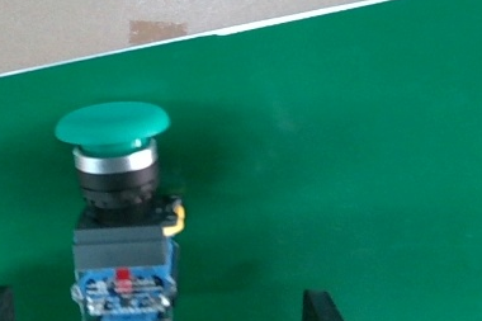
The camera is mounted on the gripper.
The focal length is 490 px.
fingers to the green button at (x=108, y=128) forward along the approach axis: 1.5 cm
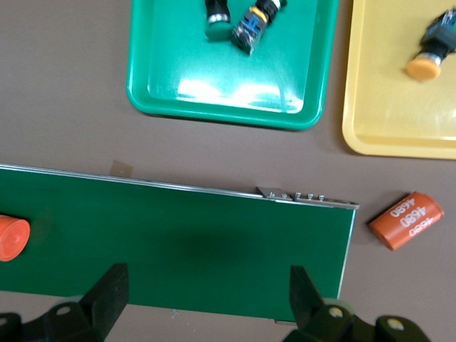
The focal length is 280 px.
fingers to the orange cylinder at (x=409, y=217) forward along the approach axis: 19.2 cm
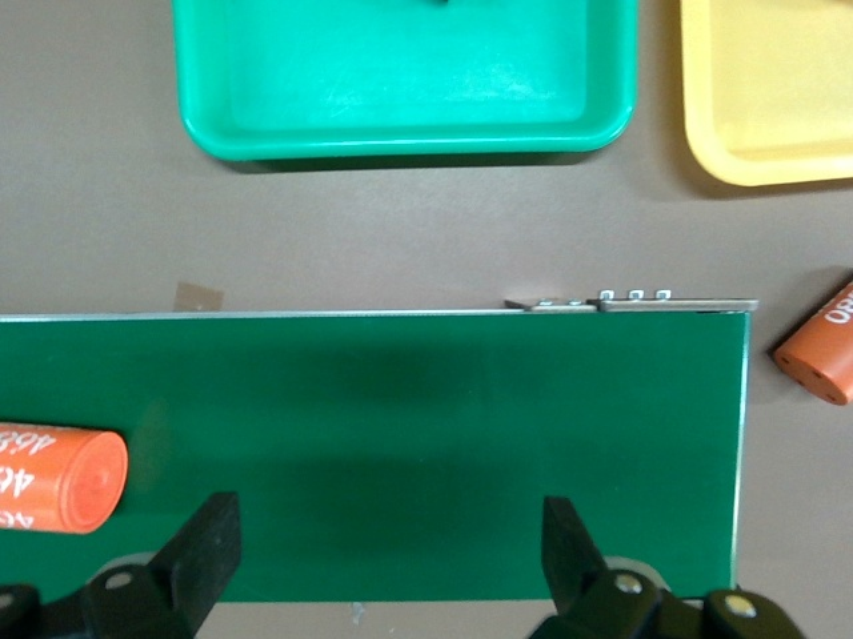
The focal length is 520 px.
fingers to the orange cylinder at (x=63, y=475) forward along the approach axis: 6.1 cm
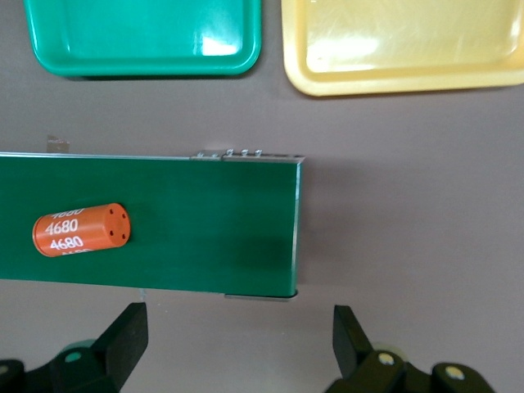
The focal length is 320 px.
fingers to the green tray at (x=215, y=219) forward along the approach axis: 17.3 cm
